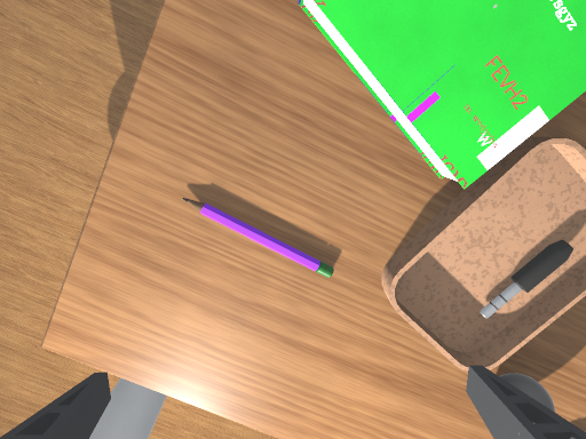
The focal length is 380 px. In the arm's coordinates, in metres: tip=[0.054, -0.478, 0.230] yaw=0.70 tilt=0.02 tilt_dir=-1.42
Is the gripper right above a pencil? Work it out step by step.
Pencil: at (261, 238)
Going straight down, the gripper lands at: (289, 232)
Gap right in the picture ~ -0.018 m
Gap up in the picture ~ -0.001 m
Picture right, in the arm's axes = (cos(yaw), sin(yaw)) = (cos(0.70), sin(0.70)) = (0.765, 0.644)
Picture up, in the arm's axes = (-sin(yaw), cos(yaw)) = (-0.644, 0.765)
Move = gap right * picture right + gap up * picture up = -0.018 * (0.765, 0.644) + (-0.001) * (-0.644, 0.765) = (-0.013, -0.012) m
Target = tip + move = (0.054, -0.478) + (-0.013, -0.012) = (0.041, -0.490) m
Distance to move = sqrt((-0.013)**2 + (-0.012)**2) = 0.018 m
Lined up (within 0.02 m)? 0.018 < 0.02, so yes
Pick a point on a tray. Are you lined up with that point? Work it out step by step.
Tray: at (496, 255)
Going straight down, the gripper lands at: (289, 232)
Gap right in the picture ~ 0.133 m
Gap up in the picture ~ -0.016 m
Picture right, in the arm's axes = (cos(yaw), sin(yaw)) = (cos(0.70), sin(0.70)) = (0.765, 0.644)
Picture up, in the arm's axes = (-sin(yaw), cos(yaw)) = (-0.644, 0.765)
Move = gap right * picture right + gap up * picture up = 0.133 * (0.765, 0.644) + (-0.016) * (-0.644, 0.765) = (0.112, 0.073) m
Target = tip + move = (0.054, -0.478) + (0.112, 0.073) = (0.166, -0.405) m
Distance to move = sqrt(0.112**2 + 0.073**2) = 0.134 m
Lined up (within 0.02 m)? 0.134 >= 0.02, so no
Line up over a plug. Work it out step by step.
Plug: at (531, 274)
Going straight down, the gripper lands at: (289, 232)
Gap right in the picture ~ 0.150 m
Gap up in the picture ~ -0.025 m
Picture right, in the arm's axes = (cos(yaw), sin(yaw)) = (cos(0.70), sin(0.70)) = (0.765, 0.644)
Picture up, in the arm's axes = (-sin(yaw), cos(yaw)) = (-0.644, 0.765)
Move = gap right * picture right + gap up * picture up = 0.150 * (0.765, 0.644) + (-0.025) * (-0.644, 0.765) = (0.131, 0.077) m
Target = tip + move = (0.054, -0.478) + (0.131, 0.077) = (0.185, -0.401) m
Distance to move = sqrt(0.131**2 + 0.077**2) = 0.152 m
Lined up to begin with (within 0.02 m)? 0.152 >= 0.02, so no
